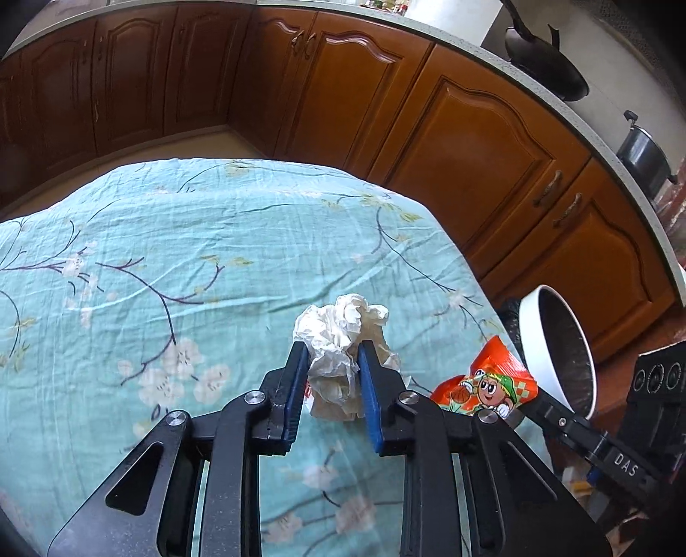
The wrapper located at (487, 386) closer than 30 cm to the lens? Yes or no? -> yes
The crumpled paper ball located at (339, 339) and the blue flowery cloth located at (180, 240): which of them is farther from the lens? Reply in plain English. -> The farther one is the blue flowery cloth.
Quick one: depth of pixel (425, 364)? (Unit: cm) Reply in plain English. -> Approximately 18.5 cm.
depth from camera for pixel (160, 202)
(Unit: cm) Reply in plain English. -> Somewhere near 19.3 cm.
